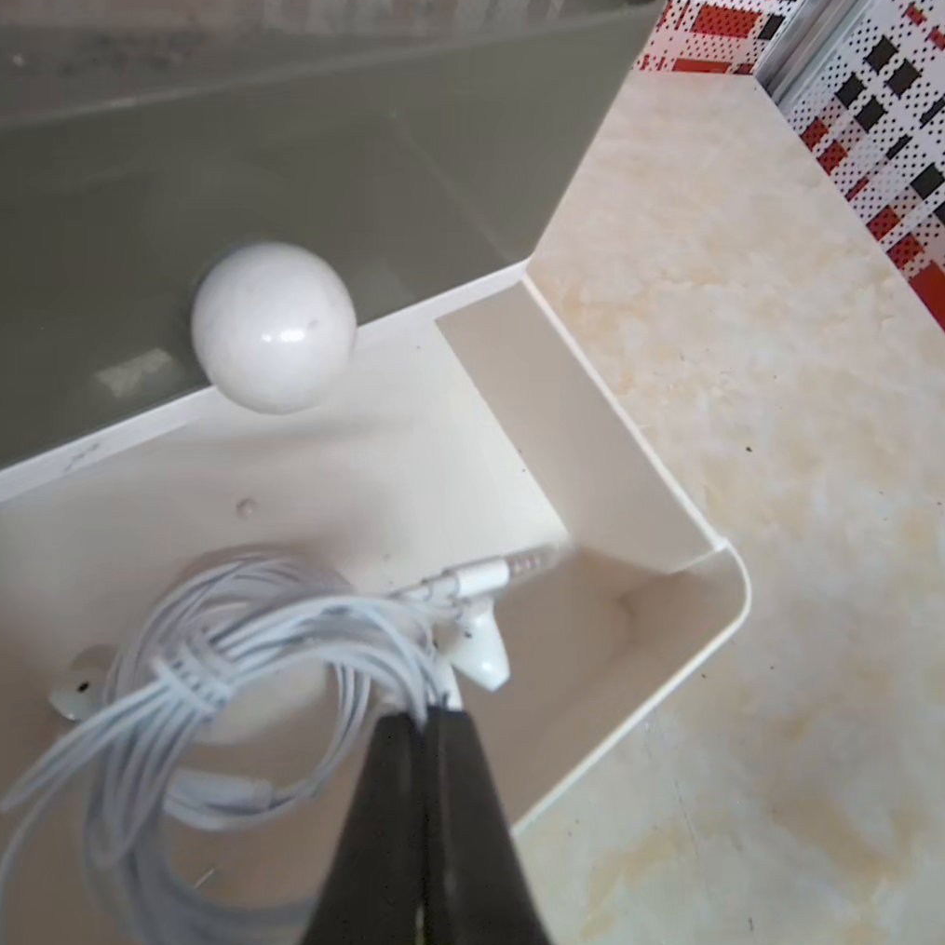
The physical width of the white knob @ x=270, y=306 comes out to 1.1 inches.
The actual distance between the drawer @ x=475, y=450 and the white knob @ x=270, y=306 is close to 5.4 inches.
